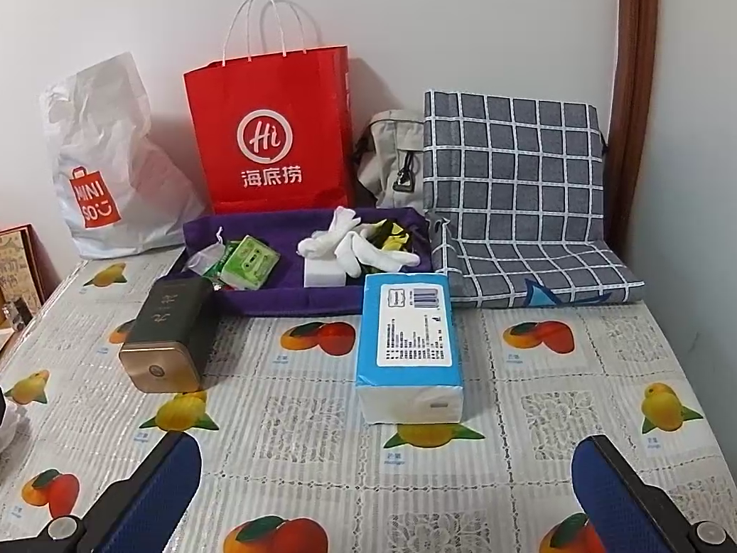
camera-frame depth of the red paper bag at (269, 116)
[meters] Its depth is about 0.572 m.
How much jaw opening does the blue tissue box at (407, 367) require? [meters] Approximately 0.087 m.
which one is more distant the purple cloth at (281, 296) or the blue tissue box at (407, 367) The purple cloth is deeper.
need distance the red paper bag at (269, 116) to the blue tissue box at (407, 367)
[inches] Roughly 16.9 in in a straight line.
